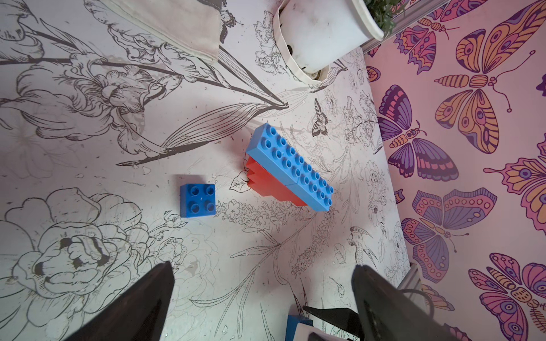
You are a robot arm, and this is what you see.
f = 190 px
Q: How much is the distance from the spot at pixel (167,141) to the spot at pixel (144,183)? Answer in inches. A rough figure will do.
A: 2
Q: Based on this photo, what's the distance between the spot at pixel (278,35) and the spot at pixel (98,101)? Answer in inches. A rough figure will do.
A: 12
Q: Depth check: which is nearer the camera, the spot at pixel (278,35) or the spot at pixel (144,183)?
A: spot at pixel (144,183)
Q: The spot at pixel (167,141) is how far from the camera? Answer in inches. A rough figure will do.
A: 8
